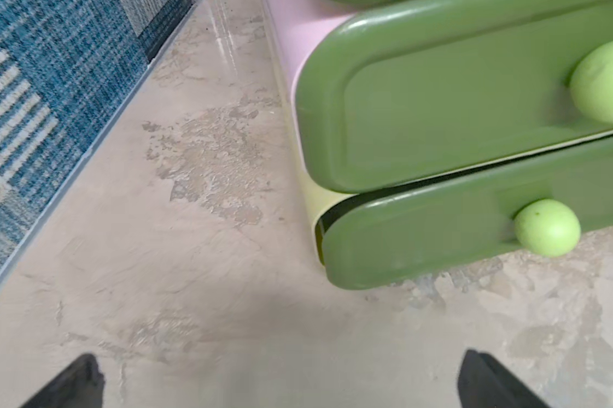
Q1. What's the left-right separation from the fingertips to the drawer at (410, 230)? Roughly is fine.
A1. Right by 5 cm

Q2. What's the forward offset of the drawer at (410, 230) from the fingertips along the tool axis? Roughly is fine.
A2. 7 cm

